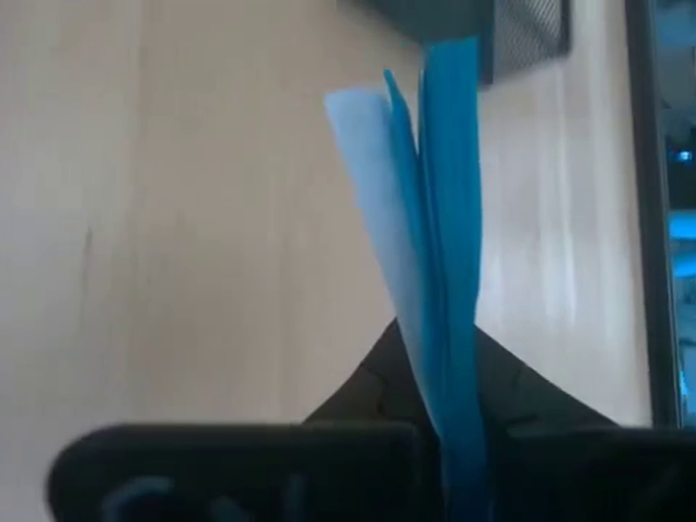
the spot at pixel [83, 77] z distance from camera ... 126 millimeters
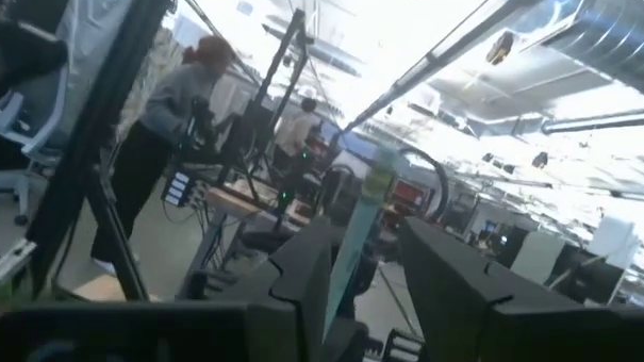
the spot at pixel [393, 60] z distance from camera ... 4043 millimeters
